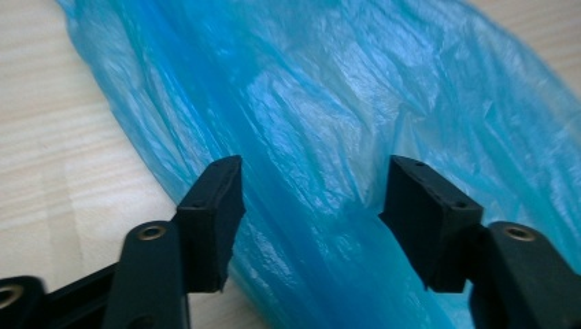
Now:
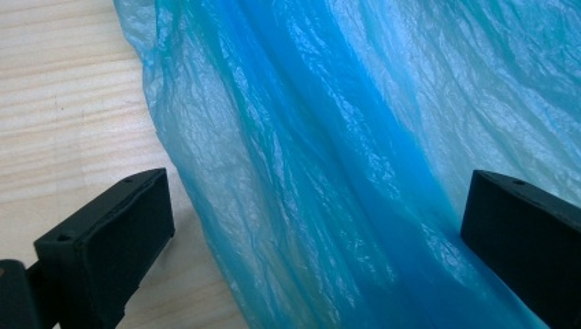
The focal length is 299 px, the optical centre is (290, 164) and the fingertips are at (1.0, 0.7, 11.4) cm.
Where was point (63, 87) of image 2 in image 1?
[44, 128]
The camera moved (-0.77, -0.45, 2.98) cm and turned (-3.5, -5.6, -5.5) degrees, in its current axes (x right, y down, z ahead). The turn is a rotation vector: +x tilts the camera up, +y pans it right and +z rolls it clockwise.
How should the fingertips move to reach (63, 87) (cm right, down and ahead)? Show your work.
Match in image 1: (44, 128)
Lens distortion: small
Without the rotation = (44, 128) rotated by (3.5, 5.6, 5.5) degrees = (92, 92)
Parallax in x = 92 - 63 = 29 px
Pixels from centre = 92 - 290 = -198 px
Depth = (focal length * move right - pixels from centre * move ahead) / parallax = (299 * (-0.77) - (-198) * 2.98) / 29 = (-230.23 - (-590.04)) / 29 = 359.81 / 29 = 12.4 cm
Right of the camera = (x - centre x) * depth / focal length = (63 - 290) * 12.4 / 299 = -9.4 cm
Down from the camera = (y - centre y) * depth / focal length = (87 - 164) * 12.4 / 299 = -3.2 cm
From the fingertips = (right, down, depth) - fingertips = (-9.4, -3.2, 12.4) - (1.0, 0.7, 11.4) = (-10.4, -3.9, 1.0) cm
Between the fingers? no
